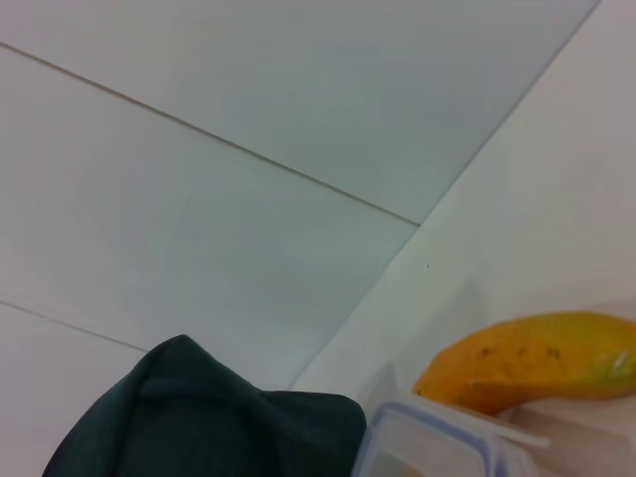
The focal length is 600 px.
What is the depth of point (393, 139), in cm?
51.0
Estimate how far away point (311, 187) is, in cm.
55.9
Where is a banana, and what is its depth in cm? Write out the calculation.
Pixel: (572, 355)
Opposite edges: (519, 319), (530, 400)
Span in the image = √((530 − 519)² + (400 − 319)²) = 82 px
Actual span ≈ 3.6 cm
Distance = focal length × actual span ÷ span in the image = 600 × 3.6 ÷ 82 = 26.3 cm
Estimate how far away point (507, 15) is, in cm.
42.5
